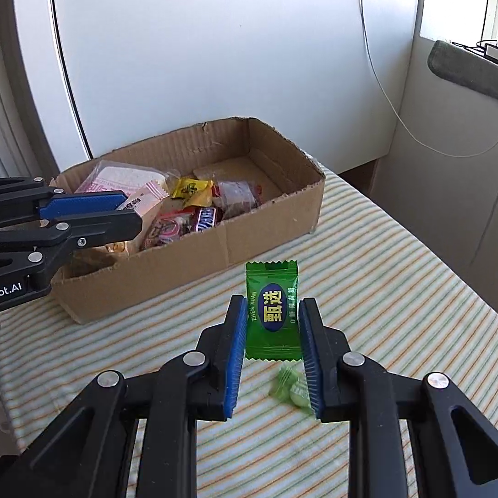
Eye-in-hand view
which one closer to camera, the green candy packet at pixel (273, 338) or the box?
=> green candy packet
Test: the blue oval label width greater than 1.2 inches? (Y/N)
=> N
